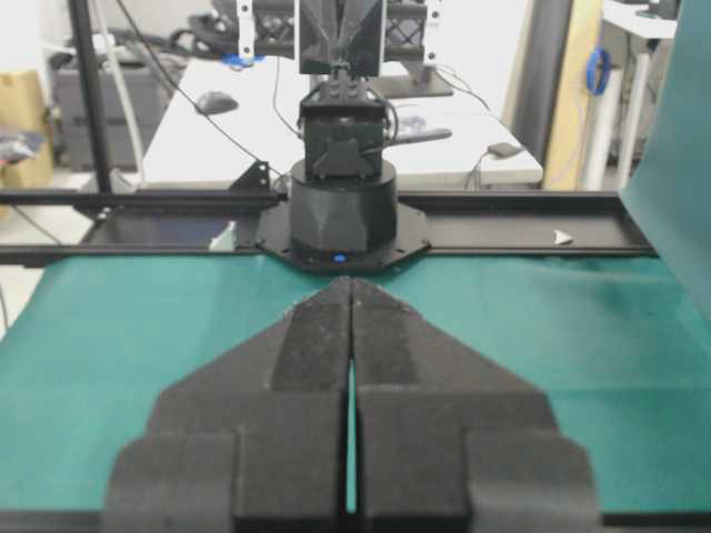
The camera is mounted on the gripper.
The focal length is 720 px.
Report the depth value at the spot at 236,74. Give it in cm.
149.9 cm
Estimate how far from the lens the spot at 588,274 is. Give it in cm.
78.0 cm
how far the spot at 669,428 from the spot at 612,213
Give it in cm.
40.4 cm
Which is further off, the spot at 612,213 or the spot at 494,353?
the spot at 612,213
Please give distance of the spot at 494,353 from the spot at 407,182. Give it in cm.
44.5 cm
